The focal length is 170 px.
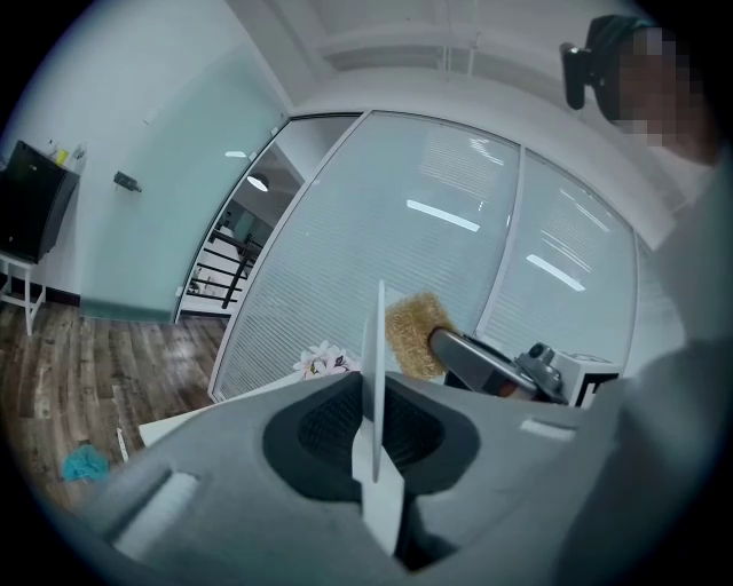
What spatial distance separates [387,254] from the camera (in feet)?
2.442

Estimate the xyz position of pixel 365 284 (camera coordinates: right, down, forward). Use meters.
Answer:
(0.000, -0.020, 0.742)

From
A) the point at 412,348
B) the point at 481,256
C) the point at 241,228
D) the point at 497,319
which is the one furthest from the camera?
the point at 241,228

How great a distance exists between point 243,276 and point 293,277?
6.064ft

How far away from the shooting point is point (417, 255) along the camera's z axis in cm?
71.5

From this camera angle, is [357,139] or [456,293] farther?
[357,139]

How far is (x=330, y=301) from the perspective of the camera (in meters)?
0.763

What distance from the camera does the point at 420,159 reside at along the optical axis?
805 millimetres

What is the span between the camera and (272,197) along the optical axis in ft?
10.189

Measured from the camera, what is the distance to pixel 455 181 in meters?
0.739

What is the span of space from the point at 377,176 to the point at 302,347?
950 mm

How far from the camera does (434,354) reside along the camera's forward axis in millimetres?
155

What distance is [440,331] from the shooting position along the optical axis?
0.505 ft

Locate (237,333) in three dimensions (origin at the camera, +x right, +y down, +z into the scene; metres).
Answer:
(-0.745, 0.260, 0.856)

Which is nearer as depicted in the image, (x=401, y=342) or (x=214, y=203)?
(x=401, y=342)

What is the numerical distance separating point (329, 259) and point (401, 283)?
35.5 cm

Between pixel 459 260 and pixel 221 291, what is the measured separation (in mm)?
2547
